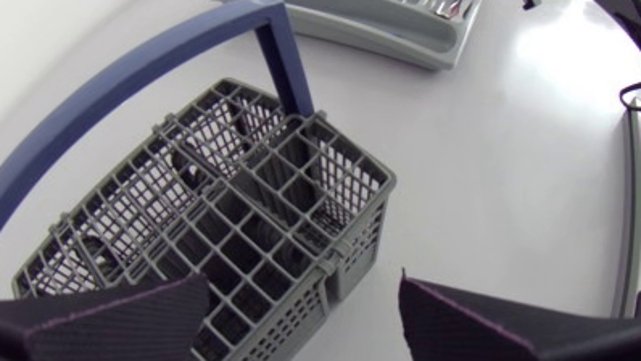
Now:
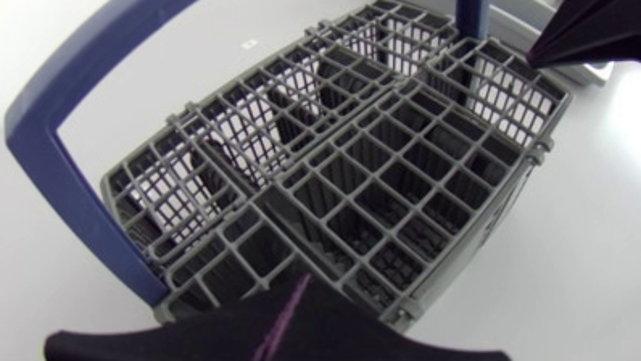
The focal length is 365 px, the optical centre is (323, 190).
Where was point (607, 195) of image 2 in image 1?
[463, 174]
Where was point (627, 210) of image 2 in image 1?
[486, 183]
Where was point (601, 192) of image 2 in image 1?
[456, 173]
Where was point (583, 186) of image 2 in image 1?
[436, 171]
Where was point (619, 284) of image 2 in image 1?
[483, 254]
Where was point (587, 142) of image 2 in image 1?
[438, 127]
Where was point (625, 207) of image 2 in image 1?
[484, 180]
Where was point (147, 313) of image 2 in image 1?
out of view
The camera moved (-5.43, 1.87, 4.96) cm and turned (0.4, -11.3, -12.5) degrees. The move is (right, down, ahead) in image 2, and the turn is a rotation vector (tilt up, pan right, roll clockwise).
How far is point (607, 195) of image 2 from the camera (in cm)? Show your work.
In image 1: (463, 174)
Lens distortion: too large to triangulate
Estimated depth ≈ 25.1 cm
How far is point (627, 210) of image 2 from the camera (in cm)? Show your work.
In image 1: (486, 183)
Lens distortion: too large to triangulate
Estimated depth ≈ 24.0 cm
